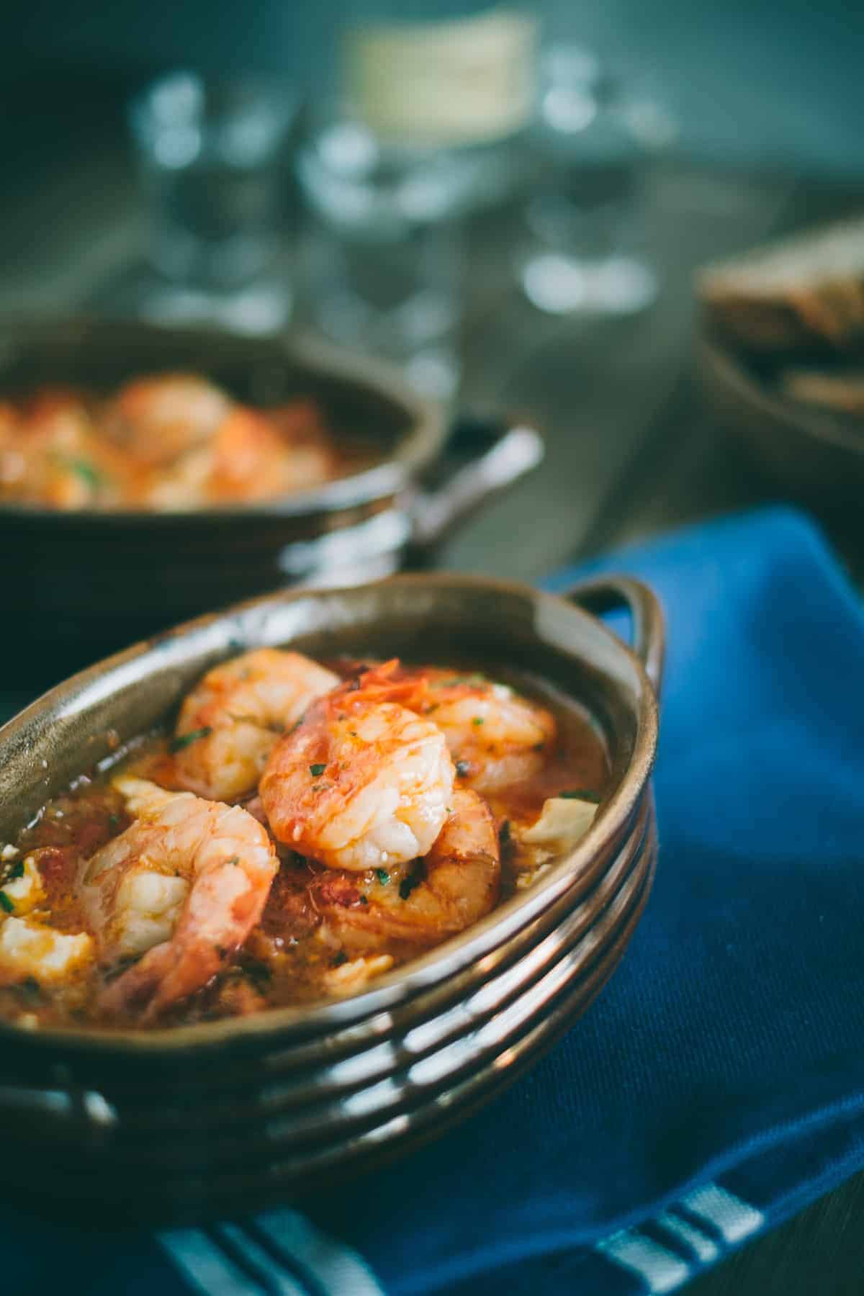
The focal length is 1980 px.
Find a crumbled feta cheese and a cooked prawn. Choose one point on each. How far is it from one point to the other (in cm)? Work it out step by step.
Crumbled feta cheese: at (560, 822), depth ≈ 42.7 cm
Cooked prawn: at (175, 894), depth ≈ 39.9 cm
Gap in the image plane ≈ 8.0 cm
Depth gap = 42.7 − 39.9 = 2.8 cm
Straight-line distance = √(gap in the image plane² + depth gap²) = √(8.0² + 2.8²) = 8.5 cm
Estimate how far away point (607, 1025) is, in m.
0.44
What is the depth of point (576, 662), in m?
0.47
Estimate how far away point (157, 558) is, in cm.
54.1
